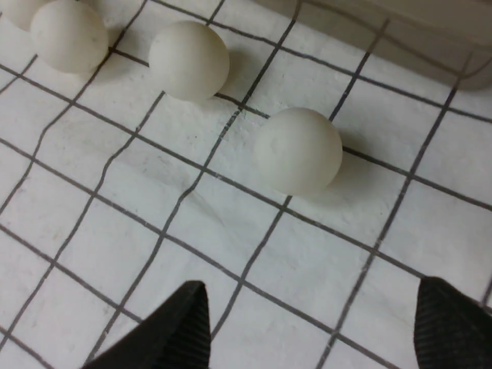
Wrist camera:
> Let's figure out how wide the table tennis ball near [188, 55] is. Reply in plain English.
For the table tennis ball near [188, 55], the width is 4.3 centimetres.
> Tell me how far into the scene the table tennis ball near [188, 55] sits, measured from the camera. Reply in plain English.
In camera coordinates, the table tennis ball near [188, 55] has a depth of 25.0 centimetres.
